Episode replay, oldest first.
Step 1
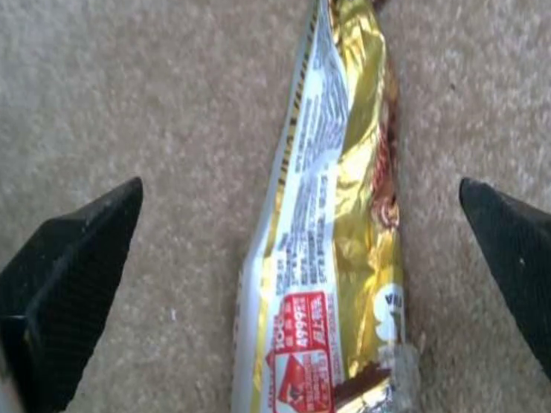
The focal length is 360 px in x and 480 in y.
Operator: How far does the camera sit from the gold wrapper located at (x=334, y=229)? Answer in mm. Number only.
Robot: 134
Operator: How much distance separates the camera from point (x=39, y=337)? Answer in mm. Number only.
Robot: 69
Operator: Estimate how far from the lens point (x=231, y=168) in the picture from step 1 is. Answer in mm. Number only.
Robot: 174
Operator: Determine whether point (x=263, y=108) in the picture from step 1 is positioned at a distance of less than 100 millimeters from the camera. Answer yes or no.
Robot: No
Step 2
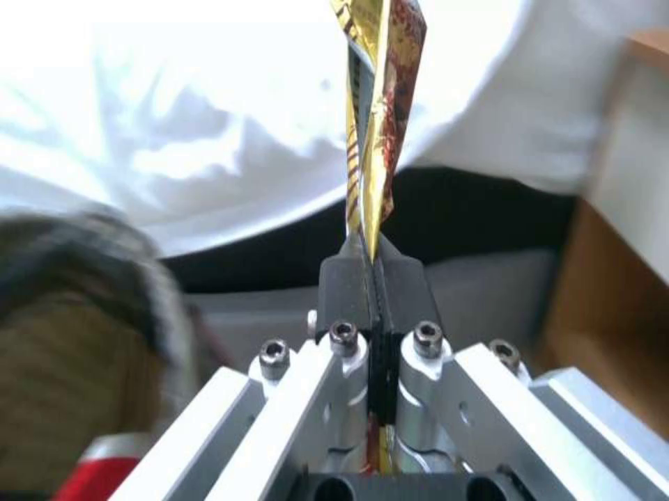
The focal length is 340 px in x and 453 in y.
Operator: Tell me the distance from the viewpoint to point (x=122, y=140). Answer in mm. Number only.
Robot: 394
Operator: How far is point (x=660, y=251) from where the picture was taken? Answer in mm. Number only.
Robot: 389
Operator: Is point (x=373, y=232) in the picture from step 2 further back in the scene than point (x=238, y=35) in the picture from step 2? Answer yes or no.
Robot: No
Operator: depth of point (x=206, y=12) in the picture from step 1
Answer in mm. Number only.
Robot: 193
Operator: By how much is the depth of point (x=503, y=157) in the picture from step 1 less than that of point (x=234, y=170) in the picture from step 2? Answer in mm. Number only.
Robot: 212
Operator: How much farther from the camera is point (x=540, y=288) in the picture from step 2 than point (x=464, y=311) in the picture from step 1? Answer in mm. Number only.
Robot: 443
